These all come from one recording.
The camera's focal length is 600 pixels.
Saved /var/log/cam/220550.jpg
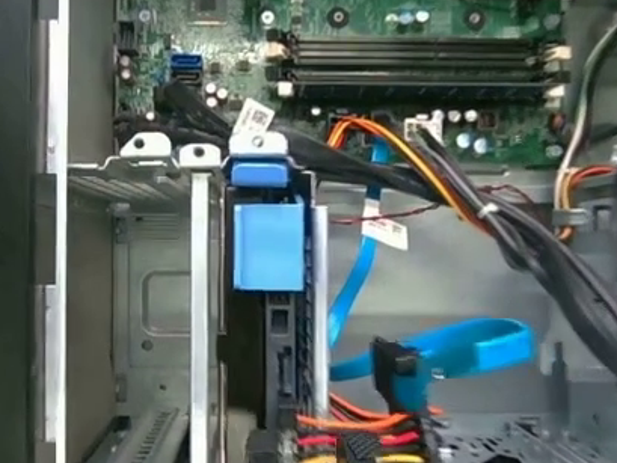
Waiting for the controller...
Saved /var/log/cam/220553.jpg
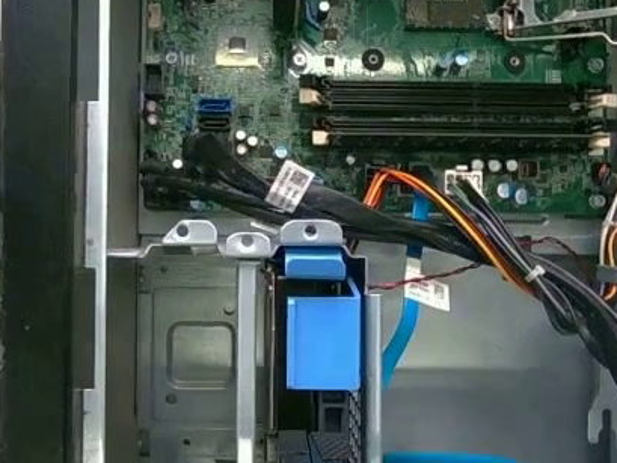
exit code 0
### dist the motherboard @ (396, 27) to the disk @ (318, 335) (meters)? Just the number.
0.207

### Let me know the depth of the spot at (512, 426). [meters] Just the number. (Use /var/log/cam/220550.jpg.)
0.332

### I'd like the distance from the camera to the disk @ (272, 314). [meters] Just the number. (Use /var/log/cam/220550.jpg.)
0.186

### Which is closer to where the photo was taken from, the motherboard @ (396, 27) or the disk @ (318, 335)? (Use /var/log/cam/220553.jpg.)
disk

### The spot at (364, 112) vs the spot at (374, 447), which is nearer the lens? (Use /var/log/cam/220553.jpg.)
spot at (374, 447)

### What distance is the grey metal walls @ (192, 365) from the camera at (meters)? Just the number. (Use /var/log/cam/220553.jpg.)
0.319

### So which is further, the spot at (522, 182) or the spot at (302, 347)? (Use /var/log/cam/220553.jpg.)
spot at (522, 182)

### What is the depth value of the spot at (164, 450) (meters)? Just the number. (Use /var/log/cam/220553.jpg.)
0.316

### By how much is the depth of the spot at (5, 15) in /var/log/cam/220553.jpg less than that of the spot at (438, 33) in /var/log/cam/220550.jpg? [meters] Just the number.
0.182

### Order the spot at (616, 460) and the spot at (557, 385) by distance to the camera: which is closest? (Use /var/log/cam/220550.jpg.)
spot at (616, 460)

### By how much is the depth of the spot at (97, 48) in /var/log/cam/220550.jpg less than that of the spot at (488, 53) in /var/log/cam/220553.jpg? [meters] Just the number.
0.045

